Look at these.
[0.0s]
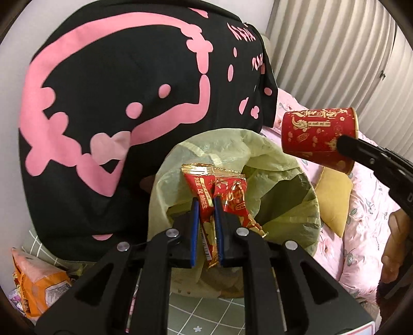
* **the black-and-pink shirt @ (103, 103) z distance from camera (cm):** 13.4
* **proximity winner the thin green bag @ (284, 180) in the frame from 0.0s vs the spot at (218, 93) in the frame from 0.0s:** thin green bag @ (284, 180) in the frame from 0.0s
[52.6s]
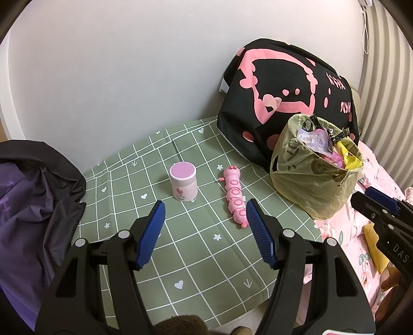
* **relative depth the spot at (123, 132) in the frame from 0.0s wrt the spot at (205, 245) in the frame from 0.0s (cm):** 4.4
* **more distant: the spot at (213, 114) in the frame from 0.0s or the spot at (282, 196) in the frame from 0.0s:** spot at (213, 114) in the frame from 0.0s
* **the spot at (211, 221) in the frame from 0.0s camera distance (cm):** 11.9
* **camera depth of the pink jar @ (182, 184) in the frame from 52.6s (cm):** 28.8
